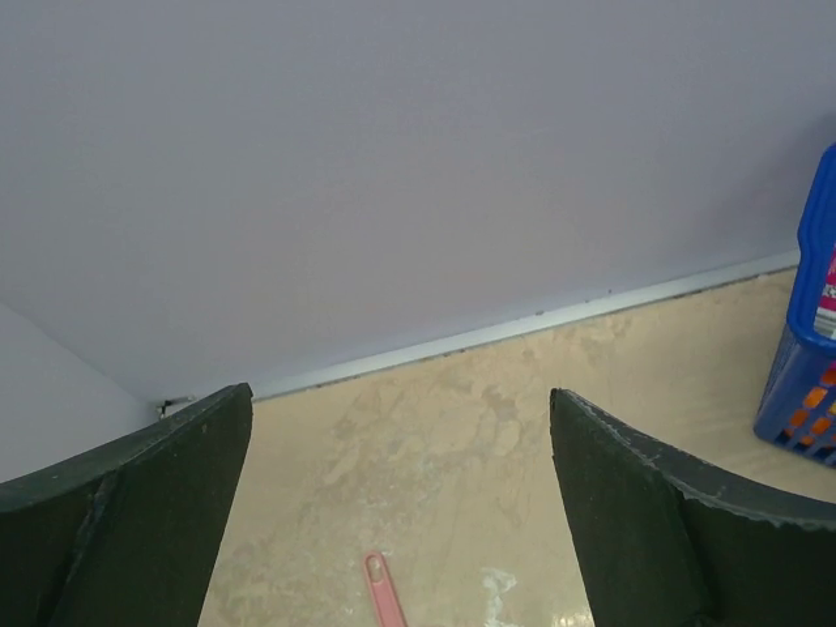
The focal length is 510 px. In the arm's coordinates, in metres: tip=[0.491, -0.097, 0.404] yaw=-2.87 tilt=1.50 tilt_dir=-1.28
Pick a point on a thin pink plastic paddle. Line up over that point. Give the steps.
Thin pink plastic paddle: at (382, 588)
Spot straight below the gripper: (504, 605)
Gap right in the picture: about -0.113 m
Gap up in the picture: about 0.017 m
Picture right, in the arm's axes = (cos(yaw), sin(yaw)) = (cos(-2.87), sin(-2.87)) = (-0.963, -0.268)
Picture up, in the arm's axes = (-sin(yaw), cos(yaw)) = (0.268, -0.963)
Move = gap right * picture right + gap up * picture up = -0.113 * (-0.963, -0.268) + 0.017 * (0.268, -0.963) = (0.113, 0.014) m
New position = tip + move = (0.491, -0.097) + (0.113, 0.014) = (0.604, -0.083) m
Length of the move = sqrt(0.113^2 + 0.014^2) = 0.114 m
Lined up before the move (within 0.02 m)? 0.114 >= 0.02, so no
